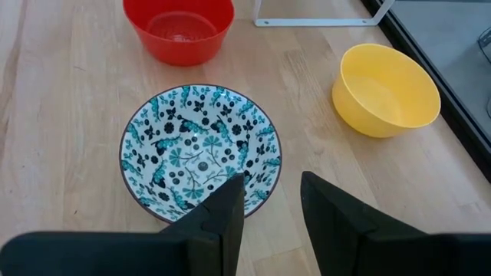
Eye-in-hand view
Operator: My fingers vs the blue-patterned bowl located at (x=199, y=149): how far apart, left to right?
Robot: Left: 0.055 meters.
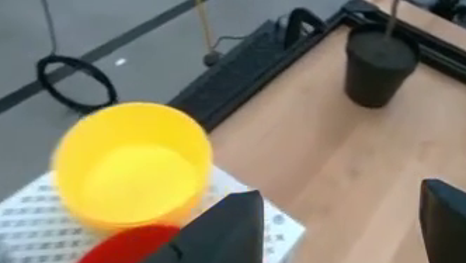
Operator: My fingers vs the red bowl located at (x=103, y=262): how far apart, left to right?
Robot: Left: 0.143 meters.
